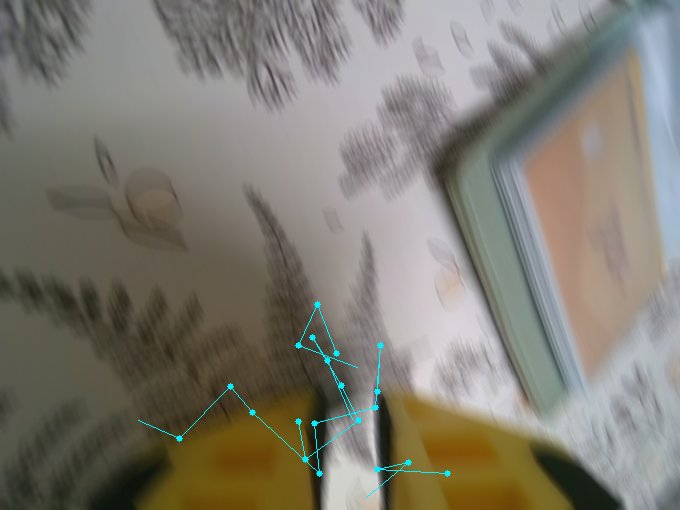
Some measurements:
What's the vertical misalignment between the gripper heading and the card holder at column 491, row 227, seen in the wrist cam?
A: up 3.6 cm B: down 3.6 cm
A
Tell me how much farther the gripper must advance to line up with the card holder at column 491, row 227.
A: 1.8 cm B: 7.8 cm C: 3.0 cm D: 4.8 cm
A
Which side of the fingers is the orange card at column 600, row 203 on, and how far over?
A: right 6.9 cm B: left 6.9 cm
A
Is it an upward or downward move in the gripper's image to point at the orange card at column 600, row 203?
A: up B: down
A
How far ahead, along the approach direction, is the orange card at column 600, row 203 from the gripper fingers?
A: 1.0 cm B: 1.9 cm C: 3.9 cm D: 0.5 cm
C
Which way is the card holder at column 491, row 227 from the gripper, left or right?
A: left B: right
B
